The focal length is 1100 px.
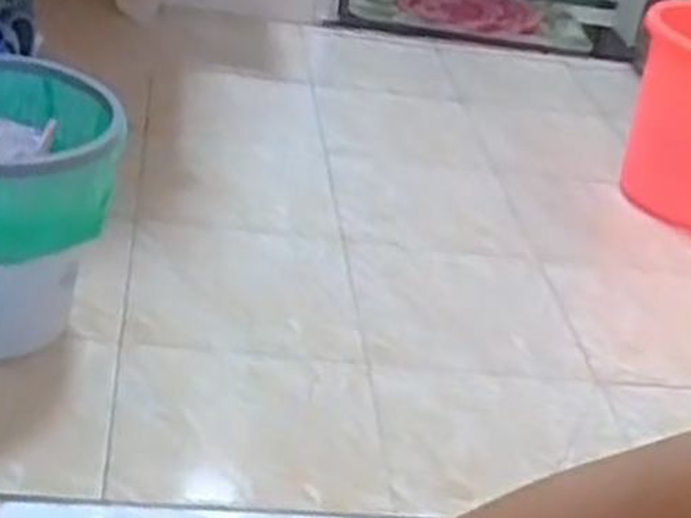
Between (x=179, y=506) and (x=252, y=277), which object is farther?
(x=252, y=277)

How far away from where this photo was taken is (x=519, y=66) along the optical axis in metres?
2.377

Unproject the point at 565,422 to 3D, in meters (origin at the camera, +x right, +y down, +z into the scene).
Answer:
(0.254, 0.188, 1.266)

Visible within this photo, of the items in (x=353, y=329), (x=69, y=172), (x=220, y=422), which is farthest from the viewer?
(x=353, y=329)

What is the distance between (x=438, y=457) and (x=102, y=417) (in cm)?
36.5

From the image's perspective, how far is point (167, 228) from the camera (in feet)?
4.797

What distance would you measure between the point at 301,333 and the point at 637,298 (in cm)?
51.4

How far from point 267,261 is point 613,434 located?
0.509m

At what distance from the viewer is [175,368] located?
124.7cm

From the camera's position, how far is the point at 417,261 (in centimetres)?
156.7

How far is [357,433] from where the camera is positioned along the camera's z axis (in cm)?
121.8

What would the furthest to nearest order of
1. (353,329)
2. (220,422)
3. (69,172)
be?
1. (353,329)
2. (220,422)
3. (69,172)

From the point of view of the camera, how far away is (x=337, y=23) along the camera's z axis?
7.410 feet

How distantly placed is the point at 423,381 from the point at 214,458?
0.995ft

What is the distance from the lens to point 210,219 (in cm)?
150.8

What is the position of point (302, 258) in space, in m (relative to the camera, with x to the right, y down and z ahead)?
(-0.058, -0.001, 1.501)

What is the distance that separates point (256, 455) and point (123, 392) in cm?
16.6

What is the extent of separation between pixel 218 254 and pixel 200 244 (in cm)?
3.0

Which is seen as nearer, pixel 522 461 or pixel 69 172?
pixel 69 172

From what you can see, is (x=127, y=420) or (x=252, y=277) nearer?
(x=127, y=420)

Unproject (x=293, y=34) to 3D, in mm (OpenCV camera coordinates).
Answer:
(-104, -446, 2182)

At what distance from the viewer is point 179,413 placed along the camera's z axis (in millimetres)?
1174

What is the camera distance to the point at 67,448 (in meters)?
1.115
